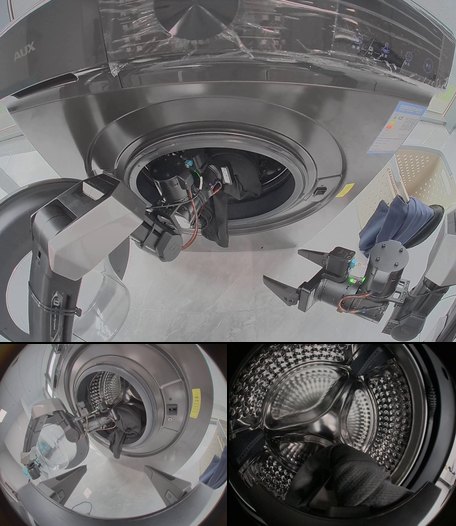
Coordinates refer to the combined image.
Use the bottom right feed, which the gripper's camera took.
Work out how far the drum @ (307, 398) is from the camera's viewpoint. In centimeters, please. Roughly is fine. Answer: ~17 cm
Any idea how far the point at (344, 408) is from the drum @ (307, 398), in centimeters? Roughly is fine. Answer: ~13 cm
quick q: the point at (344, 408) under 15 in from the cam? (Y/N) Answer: Y
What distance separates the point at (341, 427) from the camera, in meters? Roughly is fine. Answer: ~0.22 m
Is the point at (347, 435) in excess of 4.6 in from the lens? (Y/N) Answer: Y
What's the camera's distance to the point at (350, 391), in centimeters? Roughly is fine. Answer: ~21 cm
